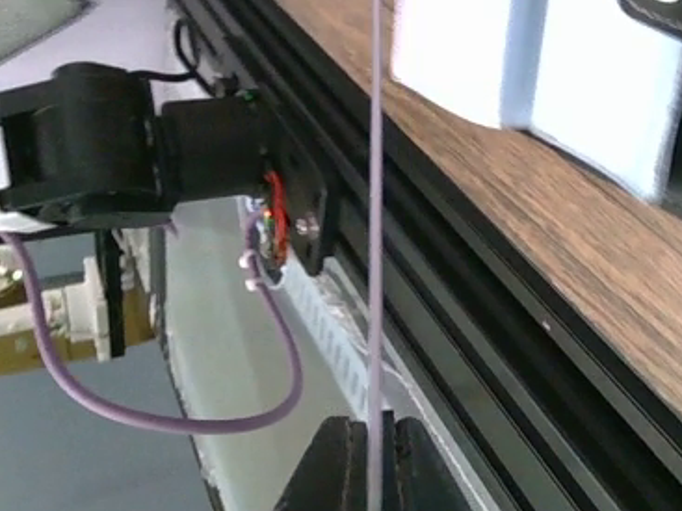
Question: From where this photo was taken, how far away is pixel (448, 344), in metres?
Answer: Along the camera's viewing axis, pixel (448, 344) is 0.307 metres out.

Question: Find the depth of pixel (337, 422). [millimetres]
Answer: The z-distance from the camera to pixel (337, 422) is 91 millimetres.

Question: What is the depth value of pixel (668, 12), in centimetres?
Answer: Pixel (668, 12) is at a depth of 14.8 centimetres.

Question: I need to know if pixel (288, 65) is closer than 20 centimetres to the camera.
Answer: no

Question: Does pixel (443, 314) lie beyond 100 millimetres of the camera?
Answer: yes

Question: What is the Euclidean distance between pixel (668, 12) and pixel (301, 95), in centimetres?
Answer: The distance from pixel (668, 12) to pixel (301, 95) is 28.9 centimetres.

